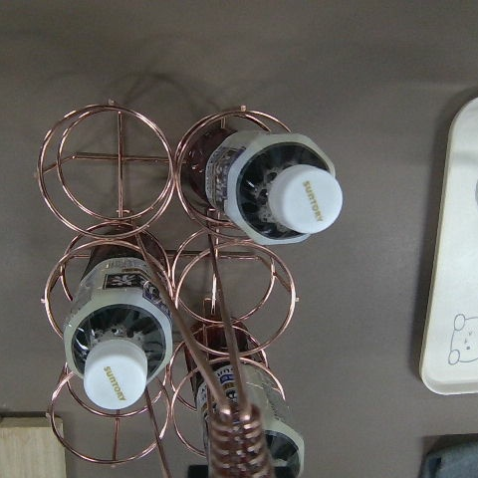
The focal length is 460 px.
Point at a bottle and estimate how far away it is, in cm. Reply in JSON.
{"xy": [119, 358], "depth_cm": 22.9}
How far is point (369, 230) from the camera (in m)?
0.44
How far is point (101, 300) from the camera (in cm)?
27.2
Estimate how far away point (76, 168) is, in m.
0.41
